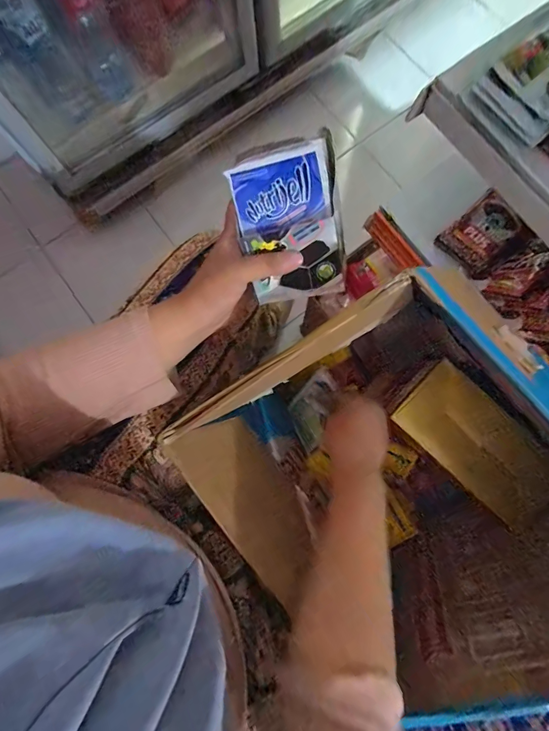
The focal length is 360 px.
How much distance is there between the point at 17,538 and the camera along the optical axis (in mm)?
181

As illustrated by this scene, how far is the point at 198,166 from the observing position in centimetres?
95.5

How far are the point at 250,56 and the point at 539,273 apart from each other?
2.683 ft

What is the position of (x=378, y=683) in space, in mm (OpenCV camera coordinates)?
(76, 232, 263)

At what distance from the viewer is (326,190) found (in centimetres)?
29.2

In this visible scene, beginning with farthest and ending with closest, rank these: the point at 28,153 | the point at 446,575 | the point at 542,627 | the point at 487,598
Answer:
the point at 28,153, the point at 446,575, the point at 487,598, the point at 542,627

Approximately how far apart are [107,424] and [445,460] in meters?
0.400

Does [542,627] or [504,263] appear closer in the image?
[542,627]

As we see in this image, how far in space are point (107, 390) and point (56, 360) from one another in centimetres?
5.2

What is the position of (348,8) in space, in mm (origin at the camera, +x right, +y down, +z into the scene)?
(189, -910, 922)

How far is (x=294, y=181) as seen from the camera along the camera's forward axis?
290mm

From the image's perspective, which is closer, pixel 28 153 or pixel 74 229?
pixel 28 153

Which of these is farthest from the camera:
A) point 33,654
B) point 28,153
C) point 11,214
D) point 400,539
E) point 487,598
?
point 11,214

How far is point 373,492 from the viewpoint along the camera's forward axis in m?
0.363

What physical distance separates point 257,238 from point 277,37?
33.50 inches

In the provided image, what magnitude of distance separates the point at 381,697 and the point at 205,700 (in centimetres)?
13.6

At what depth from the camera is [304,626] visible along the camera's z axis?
0.969 ft

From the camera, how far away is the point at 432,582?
0.441 meters

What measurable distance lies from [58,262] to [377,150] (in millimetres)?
965

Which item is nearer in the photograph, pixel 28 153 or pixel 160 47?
pixel 28 153

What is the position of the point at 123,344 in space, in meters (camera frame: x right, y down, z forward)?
(-0.134, -0.019, 0.322)

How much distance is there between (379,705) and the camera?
9.98 inches

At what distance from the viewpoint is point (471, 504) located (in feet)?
1.673
